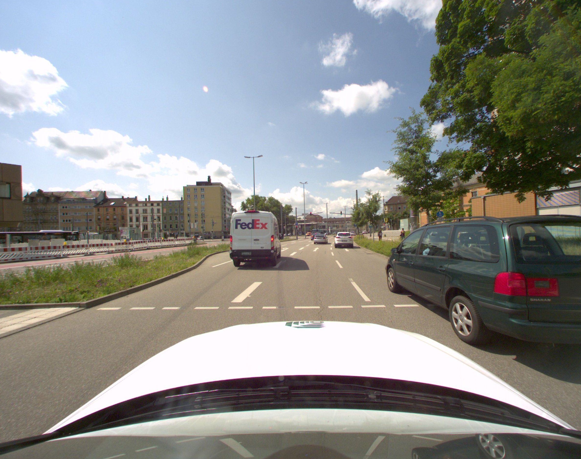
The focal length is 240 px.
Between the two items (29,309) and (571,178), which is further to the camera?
(571,178)

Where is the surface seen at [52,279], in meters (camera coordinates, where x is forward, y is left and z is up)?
(7.47, 7.17, -1.49)

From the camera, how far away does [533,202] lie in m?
21.6

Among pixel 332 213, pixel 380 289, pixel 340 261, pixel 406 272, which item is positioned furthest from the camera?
pixel 332 213

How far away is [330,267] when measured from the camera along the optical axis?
10.5 meters

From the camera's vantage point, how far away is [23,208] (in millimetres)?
20978

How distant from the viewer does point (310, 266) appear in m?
11.1

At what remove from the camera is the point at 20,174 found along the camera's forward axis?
2094 cm

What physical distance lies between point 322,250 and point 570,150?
15.5 metres

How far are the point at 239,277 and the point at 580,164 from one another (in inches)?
608

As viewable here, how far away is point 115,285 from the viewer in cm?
682

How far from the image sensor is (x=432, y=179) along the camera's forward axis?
943cm

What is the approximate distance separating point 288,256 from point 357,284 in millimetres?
9049

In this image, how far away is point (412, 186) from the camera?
1080 cm

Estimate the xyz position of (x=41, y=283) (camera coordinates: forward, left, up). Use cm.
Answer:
(733, 733, -159)

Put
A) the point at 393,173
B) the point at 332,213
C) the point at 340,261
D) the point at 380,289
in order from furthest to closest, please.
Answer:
the point at 332,213, the point at 340,261, the point at 393,173, the point at 380,289

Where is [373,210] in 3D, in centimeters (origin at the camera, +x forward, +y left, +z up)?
(2103, -758, 170)

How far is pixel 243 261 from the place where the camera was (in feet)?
36.4

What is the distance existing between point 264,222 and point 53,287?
6.67 meters

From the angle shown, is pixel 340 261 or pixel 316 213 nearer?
pixel 340 261

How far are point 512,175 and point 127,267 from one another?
19604mm

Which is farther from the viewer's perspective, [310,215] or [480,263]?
[310,215]

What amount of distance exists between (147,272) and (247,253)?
3709mm
